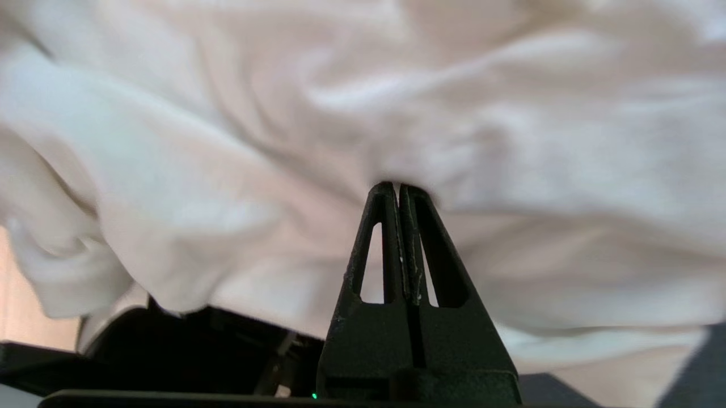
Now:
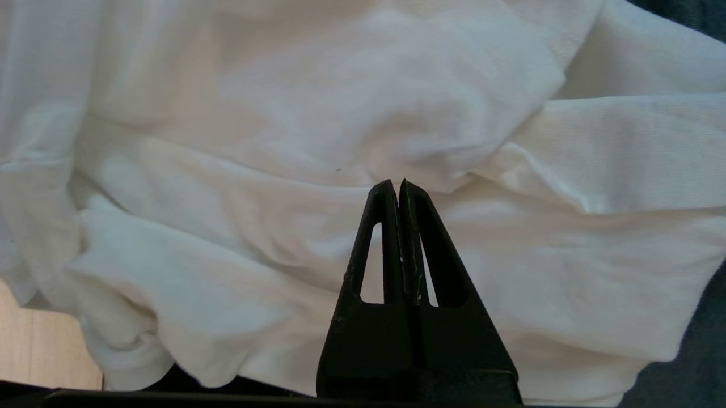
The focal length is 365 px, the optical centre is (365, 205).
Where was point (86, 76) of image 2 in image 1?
out of view
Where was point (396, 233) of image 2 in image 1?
on the gripper
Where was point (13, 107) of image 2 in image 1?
out of view
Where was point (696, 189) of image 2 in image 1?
out of view
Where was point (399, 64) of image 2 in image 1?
out of view
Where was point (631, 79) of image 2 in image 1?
out of view
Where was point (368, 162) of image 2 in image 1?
out of view
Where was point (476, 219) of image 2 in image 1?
[550, 49]
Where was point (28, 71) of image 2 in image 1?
out of view
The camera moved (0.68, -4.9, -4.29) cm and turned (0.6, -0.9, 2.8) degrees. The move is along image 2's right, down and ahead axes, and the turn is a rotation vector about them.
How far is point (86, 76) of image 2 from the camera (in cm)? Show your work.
Match in image 1: out of view, so can't triangulate
Depth by eye ~ 14.8 cm
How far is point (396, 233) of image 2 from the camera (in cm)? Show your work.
Match in image 1: it moves with the camera, so can't triangulate
Depth by eye ~ 10.3 cm
